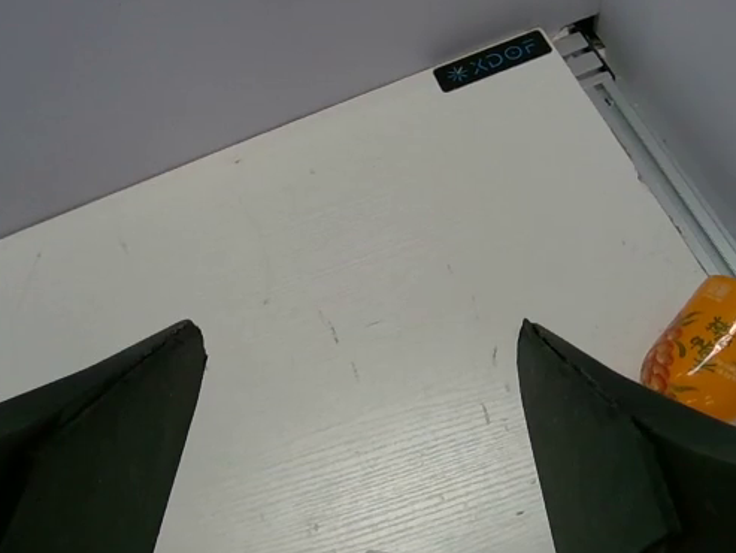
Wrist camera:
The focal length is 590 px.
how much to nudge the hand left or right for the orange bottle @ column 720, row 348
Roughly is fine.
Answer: Right by 8 inches.
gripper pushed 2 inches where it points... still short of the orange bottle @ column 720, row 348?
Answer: Yes.
